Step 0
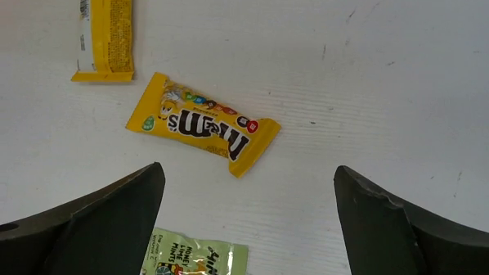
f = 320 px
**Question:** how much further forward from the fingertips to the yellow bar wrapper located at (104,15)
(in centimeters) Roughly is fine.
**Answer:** 21 cm

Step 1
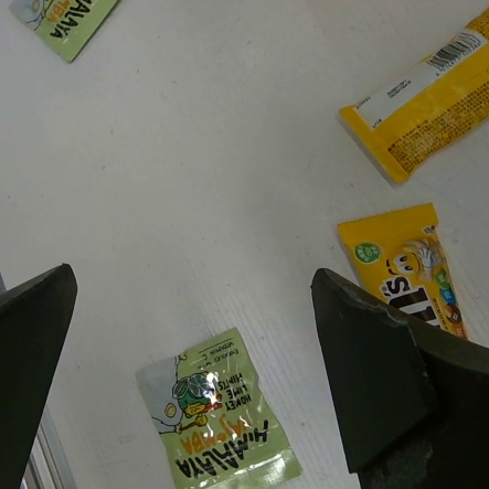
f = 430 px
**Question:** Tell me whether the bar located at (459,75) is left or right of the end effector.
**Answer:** right

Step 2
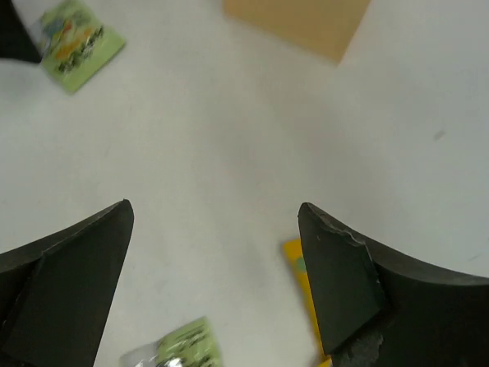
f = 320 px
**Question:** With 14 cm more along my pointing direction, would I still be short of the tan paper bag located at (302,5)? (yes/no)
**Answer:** yes

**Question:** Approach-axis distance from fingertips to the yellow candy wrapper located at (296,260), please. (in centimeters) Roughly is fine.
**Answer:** 5 cm

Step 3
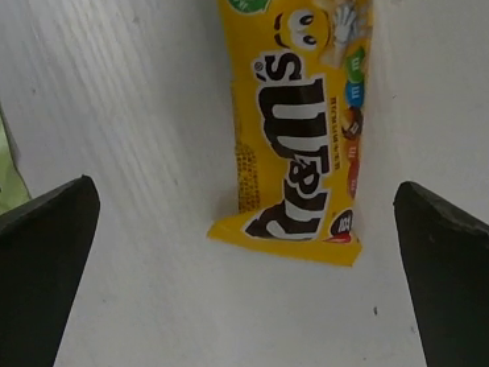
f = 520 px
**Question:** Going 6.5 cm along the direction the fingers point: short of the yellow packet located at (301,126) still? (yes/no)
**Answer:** no

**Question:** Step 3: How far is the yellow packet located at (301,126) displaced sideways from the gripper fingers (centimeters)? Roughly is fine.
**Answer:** 2 cm right

